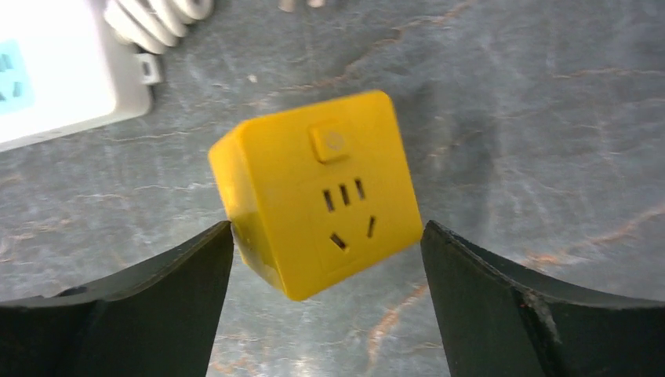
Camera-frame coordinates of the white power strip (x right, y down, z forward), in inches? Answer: -4.9, -2.2, 6.4
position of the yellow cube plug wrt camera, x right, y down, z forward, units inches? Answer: -0.3, -0.3, 4.3
